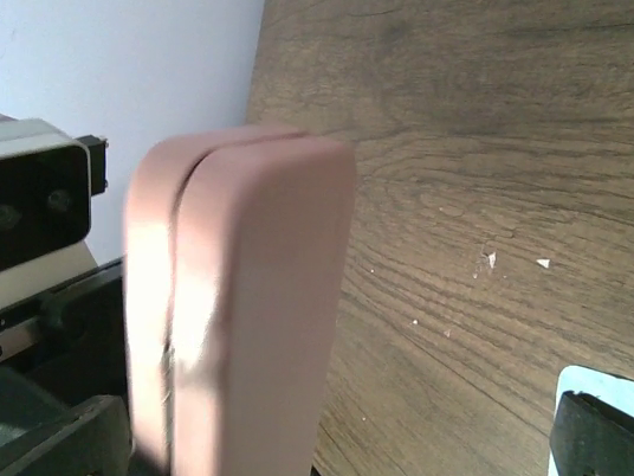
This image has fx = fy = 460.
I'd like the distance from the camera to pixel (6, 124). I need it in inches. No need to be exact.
6

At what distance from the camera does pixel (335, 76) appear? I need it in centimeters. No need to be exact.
49

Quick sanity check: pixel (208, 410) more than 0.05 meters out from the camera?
Yes.

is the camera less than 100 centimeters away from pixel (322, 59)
Yes.

